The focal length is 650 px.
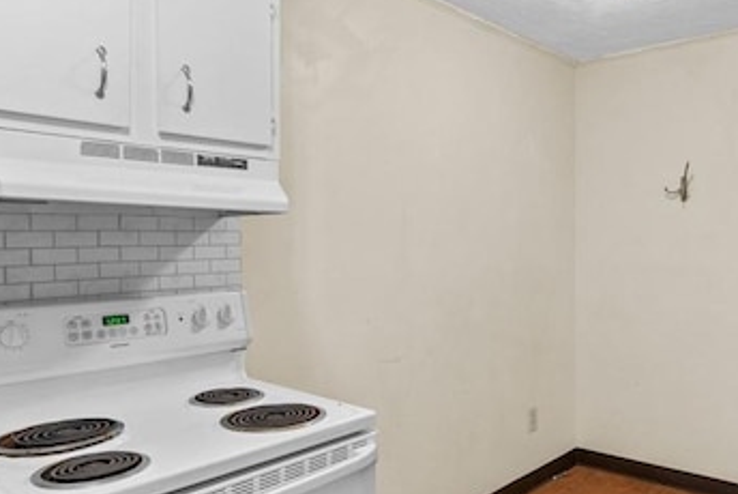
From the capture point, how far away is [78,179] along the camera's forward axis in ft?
4.87

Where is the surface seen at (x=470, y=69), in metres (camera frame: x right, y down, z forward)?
(0.49, -0.83, 3.00)

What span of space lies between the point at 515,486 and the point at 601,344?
938mm

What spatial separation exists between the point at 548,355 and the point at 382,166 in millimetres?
1595

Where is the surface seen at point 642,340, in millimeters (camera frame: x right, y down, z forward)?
(1510, 514, 3401)

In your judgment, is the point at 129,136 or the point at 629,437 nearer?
the point at 129,136

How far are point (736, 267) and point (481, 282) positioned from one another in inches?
51.1

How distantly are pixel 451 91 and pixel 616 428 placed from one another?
2.10m

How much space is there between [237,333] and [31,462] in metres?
0.72

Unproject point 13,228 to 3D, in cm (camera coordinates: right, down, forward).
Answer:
(-85, -5, 175)

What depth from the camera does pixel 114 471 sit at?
1.31m

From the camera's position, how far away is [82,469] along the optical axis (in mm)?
1325

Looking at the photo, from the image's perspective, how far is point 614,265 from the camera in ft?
11.5

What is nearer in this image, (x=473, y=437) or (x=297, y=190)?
(x=297, y=190)

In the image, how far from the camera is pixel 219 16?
1.77m

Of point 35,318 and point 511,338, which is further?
point 511,338

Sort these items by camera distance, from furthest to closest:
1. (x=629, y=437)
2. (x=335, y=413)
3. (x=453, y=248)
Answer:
1. (x=629, y=437)
2. (x=453, y=248)
3. (x=335, y=413)

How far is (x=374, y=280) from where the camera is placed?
2582mm

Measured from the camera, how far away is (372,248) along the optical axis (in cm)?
257

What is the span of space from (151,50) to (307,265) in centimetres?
93

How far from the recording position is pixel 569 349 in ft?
12.0

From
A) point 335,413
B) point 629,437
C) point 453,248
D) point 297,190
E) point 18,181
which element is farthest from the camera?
point 629,437

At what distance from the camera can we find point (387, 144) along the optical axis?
2.61m
